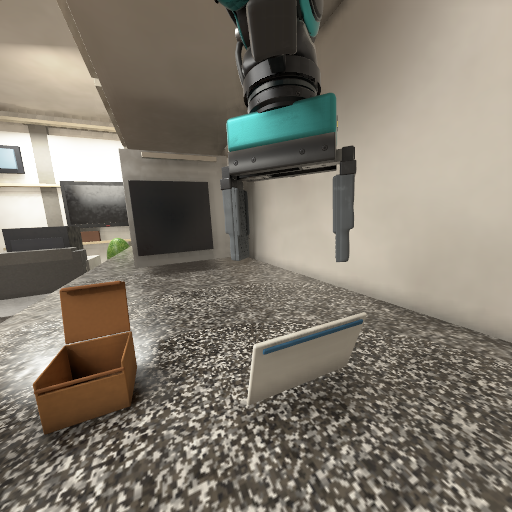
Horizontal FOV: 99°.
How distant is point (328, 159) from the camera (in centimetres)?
17.3

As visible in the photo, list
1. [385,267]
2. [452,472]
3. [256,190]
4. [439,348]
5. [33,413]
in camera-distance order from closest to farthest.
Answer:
[452,472] < [33,413] < [439,348] < [385,267] < [256,190]

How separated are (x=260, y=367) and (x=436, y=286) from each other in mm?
416

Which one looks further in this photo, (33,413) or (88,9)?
(88,9)

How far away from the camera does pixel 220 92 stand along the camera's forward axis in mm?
898

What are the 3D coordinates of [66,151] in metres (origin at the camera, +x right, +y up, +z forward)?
(-2.755, 1.519, 3.153)

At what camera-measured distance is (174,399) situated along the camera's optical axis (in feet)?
0.868

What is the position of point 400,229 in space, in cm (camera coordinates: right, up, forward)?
(31.9, 5.9, 47.9)

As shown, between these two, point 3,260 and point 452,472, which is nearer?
point 452,472

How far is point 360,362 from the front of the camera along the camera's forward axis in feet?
1.027

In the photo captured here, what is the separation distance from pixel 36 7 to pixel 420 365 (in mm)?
3026

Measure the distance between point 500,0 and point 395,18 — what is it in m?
0.186

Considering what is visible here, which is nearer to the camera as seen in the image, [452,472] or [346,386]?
[452,472]

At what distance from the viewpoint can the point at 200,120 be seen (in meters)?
1.126

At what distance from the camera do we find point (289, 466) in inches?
7.30

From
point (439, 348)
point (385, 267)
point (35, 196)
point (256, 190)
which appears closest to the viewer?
point (439, 348)

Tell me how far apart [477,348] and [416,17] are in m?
0.596

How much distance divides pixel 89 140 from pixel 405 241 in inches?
169.27

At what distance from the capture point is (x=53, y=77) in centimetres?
233.7

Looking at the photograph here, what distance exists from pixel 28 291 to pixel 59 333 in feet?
6.750

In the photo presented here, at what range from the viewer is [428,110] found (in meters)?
0.407

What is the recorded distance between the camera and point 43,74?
228.5 centimetres

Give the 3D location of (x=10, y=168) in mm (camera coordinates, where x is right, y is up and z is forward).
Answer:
(-3242, 1155, 2864)
